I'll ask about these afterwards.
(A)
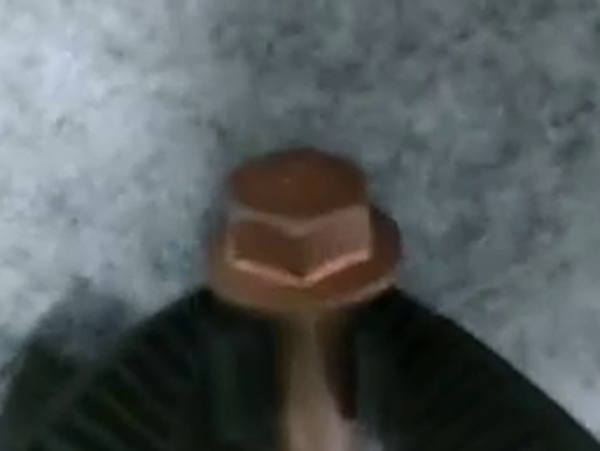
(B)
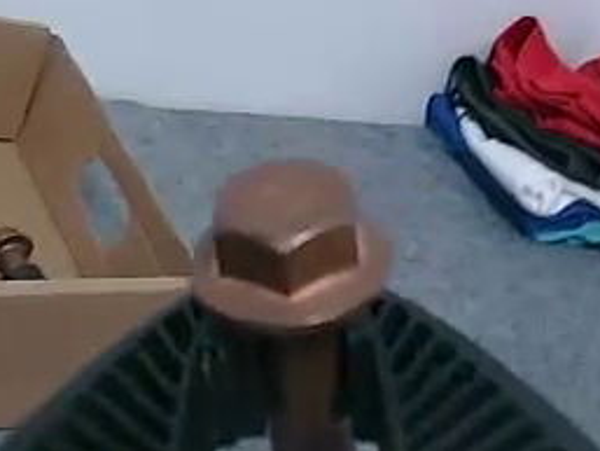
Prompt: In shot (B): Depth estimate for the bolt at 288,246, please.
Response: about 11.3 cm

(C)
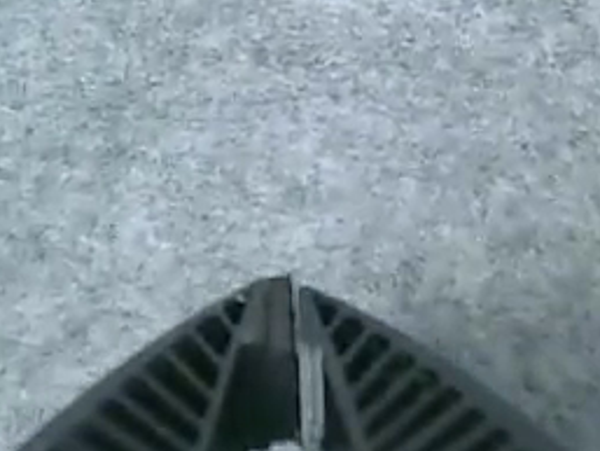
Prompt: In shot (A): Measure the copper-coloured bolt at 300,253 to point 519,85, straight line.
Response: about 2.9 cm

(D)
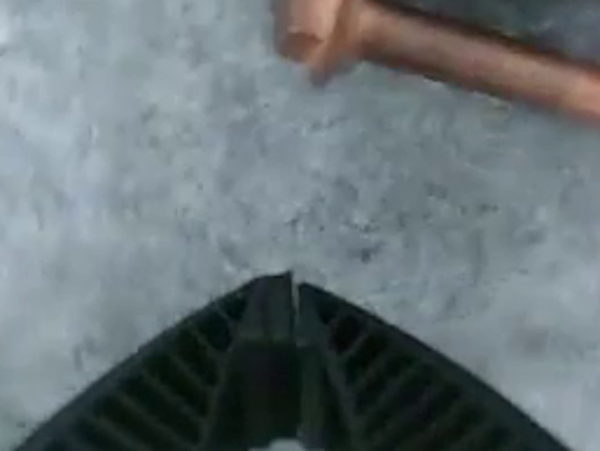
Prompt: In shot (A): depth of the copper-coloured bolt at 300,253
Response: about 10.7 cm

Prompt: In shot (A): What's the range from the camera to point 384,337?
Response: about 11.1 cm

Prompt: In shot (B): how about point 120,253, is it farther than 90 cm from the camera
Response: no

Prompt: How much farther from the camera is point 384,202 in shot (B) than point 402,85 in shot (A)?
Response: 54.1 cm

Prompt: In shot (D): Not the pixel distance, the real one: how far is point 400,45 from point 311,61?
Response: about 1.3 cm

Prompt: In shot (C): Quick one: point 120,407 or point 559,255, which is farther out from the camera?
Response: point 559,255

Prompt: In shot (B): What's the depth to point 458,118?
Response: about 73.5 cm

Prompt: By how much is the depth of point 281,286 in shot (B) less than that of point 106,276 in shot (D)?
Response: 6.3 cm

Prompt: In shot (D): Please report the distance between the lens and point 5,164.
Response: about 17.0 cm

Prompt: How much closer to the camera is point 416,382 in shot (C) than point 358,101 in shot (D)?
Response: 5.6 cm

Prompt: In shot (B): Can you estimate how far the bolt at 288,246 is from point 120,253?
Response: about 34.6 cm

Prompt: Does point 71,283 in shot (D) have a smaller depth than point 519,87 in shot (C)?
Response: yes

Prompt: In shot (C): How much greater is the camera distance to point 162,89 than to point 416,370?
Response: about 10.1 cm

